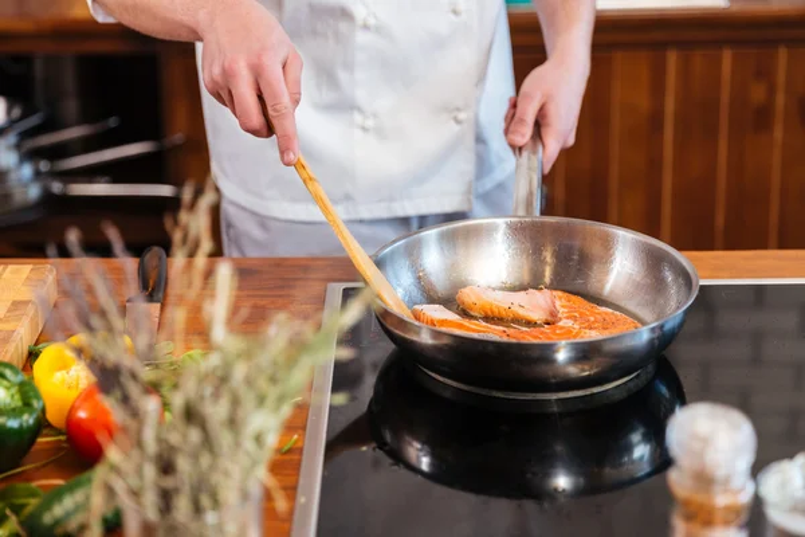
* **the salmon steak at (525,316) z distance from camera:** 156 cm
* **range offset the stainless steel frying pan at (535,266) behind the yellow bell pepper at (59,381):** 27 cm
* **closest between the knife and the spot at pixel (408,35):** the knife
